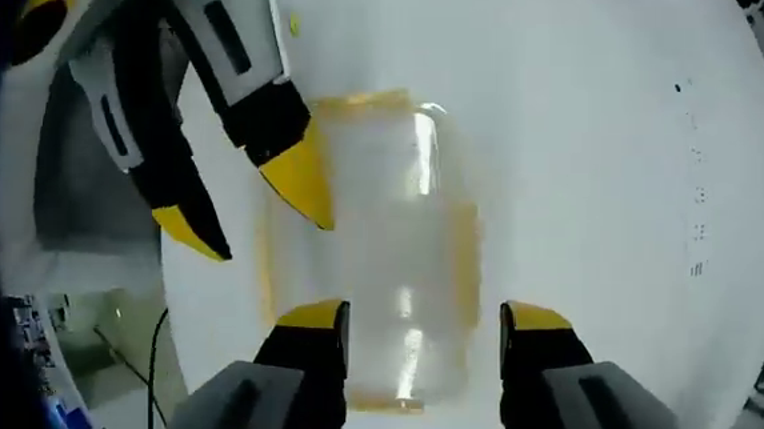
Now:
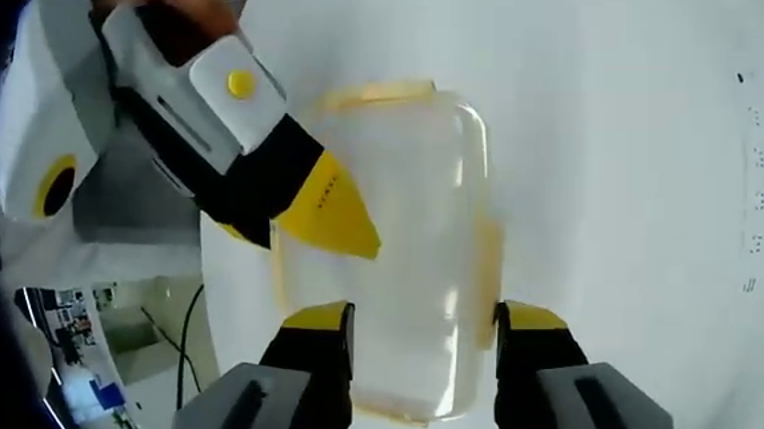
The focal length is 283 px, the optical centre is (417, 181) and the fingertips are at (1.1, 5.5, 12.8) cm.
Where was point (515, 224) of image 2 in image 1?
[489, 222]
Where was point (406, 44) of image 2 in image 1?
[378, 54]
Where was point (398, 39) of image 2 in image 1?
[371, 49]
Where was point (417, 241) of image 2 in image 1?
[393, 240]
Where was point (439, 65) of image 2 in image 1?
[407, 73]
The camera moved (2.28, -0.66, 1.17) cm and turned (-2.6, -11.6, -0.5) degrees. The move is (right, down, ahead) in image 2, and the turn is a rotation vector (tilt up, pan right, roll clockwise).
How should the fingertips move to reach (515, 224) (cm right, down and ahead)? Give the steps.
Same point in image 1: (489, 222)
Lens distortion: too large to triangulate
Estimated depth ≈ 18.2 cm
Right of the camera ≈ 6.6 cm
Down from the camera ≈ 2.9 cm
Offset = (right, down, depth) − fingertips = (6.6, 2.9, 18.2) − (1.1, 5.5, 12.8) = (5.5, -2.6, 5.4) cm
Between the fingers? no
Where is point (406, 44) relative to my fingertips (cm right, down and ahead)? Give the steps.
Same point in image 1: (378, 54)
Lens distortion: small
Corrected for the turn = (378, 54) rotated by (2.6, 11.6, 0.5) degrees = (437, 39)
Parallax in x = 437 − 406 = 31 px
Pixels from centre = 437 − 417 = 20 px
Depth = (focal length × move right − pixels from centre × move ahead) / parallax = (283 × 2.28 − 20 × 1.17) / 31 = (645.24 − 23.4) / 31 = 621.84 / 31 = 20.1 cm
Right of the camera ≈ -0.9 cm
Down from the camera ≈ -10.7 cm
Offset = (right, down, depth) − fingertips = (-0.9, -10.7, 20.1) − (1.1, 5.5, 12.8) = (-2.0, -16.2, 7.3) cm
Between the fingers? no
